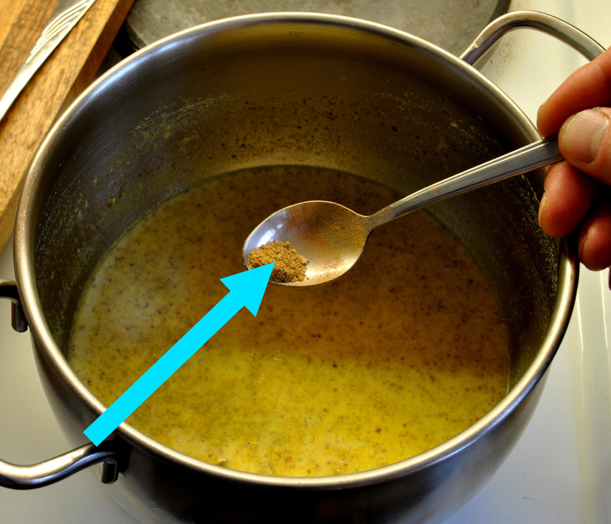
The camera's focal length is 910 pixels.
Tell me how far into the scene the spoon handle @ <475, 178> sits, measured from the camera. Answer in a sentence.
The camera's distance to the spoon handle @ <475, 178> comes out to 320mm.
